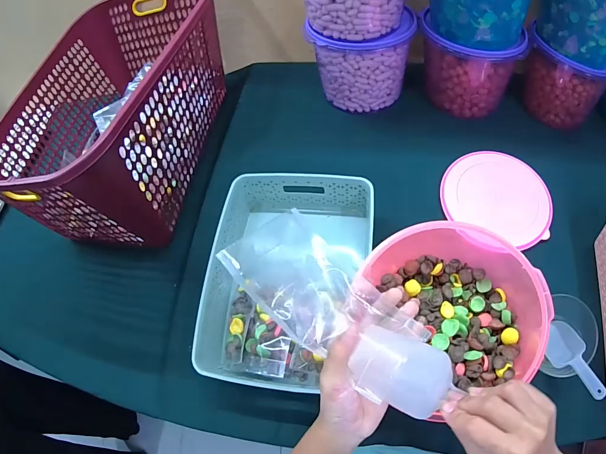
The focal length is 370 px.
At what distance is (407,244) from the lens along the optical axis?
0.455 m

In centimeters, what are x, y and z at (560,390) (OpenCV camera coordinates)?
(37.4, 25.0, 40.7)

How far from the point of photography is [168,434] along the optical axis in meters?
1.184

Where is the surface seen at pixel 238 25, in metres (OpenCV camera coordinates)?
(-0.170, -0.481, 0.782)

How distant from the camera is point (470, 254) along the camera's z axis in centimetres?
43.5

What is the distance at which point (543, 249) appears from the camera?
1.653 ft

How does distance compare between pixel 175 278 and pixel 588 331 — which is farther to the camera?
pixel 175 278

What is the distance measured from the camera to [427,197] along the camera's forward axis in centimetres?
58.9

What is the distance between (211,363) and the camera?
0.493 metres

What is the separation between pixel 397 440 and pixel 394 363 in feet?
0.804

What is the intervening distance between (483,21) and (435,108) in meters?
0.236

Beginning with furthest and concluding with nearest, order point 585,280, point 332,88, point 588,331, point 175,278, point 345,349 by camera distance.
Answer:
1. point 332,88
2. point 175,278
3. point 585,280
4. point 588,331
5. point 345,349

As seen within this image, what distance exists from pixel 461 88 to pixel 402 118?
135 mm

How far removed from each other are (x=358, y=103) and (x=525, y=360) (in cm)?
55.1

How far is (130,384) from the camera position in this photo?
534 mm

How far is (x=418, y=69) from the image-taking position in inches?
27.49

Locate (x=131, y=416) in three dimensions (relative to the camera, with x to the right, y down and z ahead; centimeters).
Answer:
(-65.3, 67.6, 110.5)

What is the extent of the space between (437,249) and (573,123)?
0.481m

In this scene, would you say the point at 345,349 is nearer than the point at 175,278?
Yes

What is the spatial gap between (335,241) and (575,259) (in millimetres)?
409

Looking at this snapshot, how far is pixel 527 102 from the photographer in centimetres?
62.7

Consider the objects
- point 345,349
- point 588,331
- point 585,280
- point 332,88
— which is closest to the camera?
point 345,349

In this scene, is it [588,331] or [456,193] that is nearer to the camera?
[588,331]
